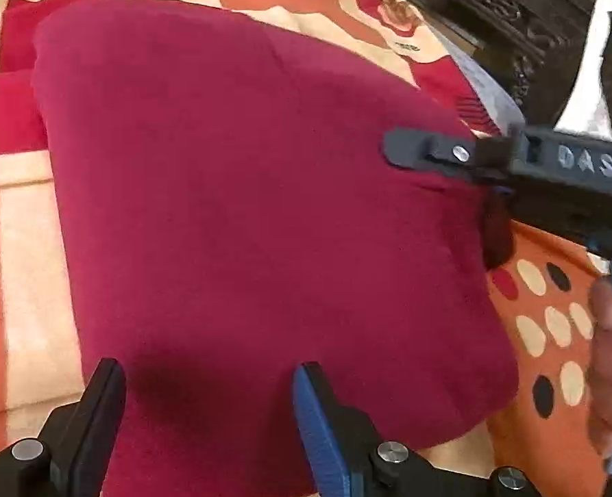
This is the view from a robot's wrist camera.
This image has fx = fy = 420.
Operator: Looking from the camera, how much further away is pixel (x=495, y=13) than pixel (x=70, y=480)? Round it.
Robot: 79 centimetres
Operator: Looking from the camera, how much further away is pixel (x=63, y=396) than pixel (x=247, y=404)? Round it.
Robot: 2 centimetres
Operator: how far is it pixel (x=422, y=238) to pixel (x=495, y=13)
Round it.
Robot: 99 centimetres
